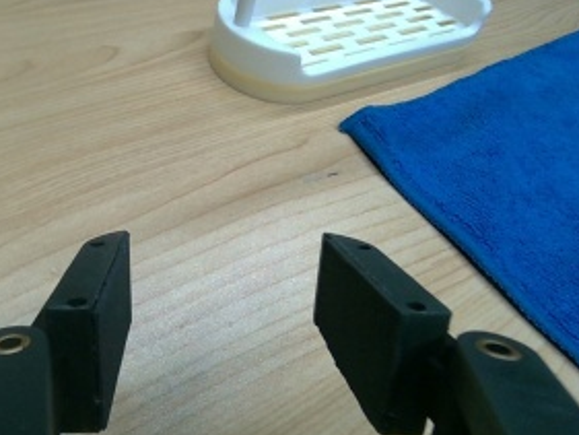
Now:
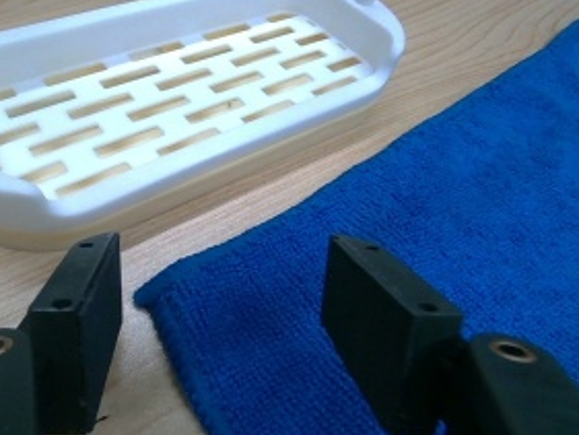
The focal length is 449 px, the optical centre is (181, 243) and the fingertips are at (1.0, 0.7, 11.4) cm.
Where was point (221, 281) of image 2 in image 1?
[390, 120]
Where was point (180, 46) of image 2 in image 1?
[340, 6]
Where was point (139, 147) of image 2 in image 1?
[332, 52]
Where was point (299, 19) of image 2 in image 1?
out of view
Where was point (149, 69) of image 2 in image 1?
[326, 17]
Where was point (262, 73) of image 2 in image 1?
[396, 23]
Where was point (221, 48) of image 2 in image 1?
[366, 9]
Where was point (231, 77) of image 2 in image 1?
[377, 24]
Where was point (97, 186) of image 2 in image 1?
[319, 65]
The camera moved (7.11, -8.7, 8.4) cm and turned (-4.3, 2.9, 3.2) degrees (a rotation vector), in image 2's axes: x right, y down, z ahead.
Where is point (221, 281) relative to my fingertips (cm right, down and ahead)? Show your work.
In image 1: (390, 120)
Lens distortion: small
Without the rotation = (390, 120) rotated by (4.3, -2.9, -3.2) degrees = (360, 75)
Parallax in y = 75 - 281 = -206 px
Pixels from centre = 75 - 243 = -168 px
Depth = (focal length × move down - pixels from centre × move ahead) / parallax = (449 × (-8.7) - (-168) × 8.4) / (-206) = (-3906.3 - (-1411.2)) / (-206) = -2495.1 / (-206) = 12.1 cm
Right of the camera = (x - centre x) × depth / focal length = (221 - 181) × 12.1 / 449 = 1.1 cm
Down from the camera = (y - centre y) × depth / focal length = (281 - 243) × 12.1 / 449 = 1.0 cm
From the fingertips = (right, down, depth) - fingertips = (1.1, 1.0, 12.1) - (1.0, 0.7, 11.4) = (0.1, 0.3, 0.7) cm
Between the fingers? maybe
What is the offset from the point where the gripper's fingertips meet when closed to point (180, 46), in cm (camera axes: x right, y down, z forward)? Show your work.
In image 1: (340, 6)
Lens distortion: small
Without the rotation = (340, 6) rotated by (4.3, -2.9, -3.2) degrees = (307, -43)
Parallax in x = 307 - 180 = 127 px
Pixels from centre = 307 - 181 = 126 px
Depth = (focal length × move right - pixels from centre × move ahead) / parallax = (449 × 7.11 - 126 × 8.4) / 127 = (3192.39 - 1058.4) / 127 = 2133.99 / 127 = 16.8 cm
Right of the camera = (x - centre x) × depth / focal length = (180 - 181) × 16.8 / 449 = 0.0 cm
Down from the camera = (y - centre y) × depth / focal length = (46 - 243) × 16.8 / 449 = -7.4 cm
From the fingertips = (right, down, depth) - fingertips = (0.0, -7.4, 16.8) - (1.0, 0.7, 11.4) = (-1.0, -8.1, 5.4) cm
Between the fingers? no
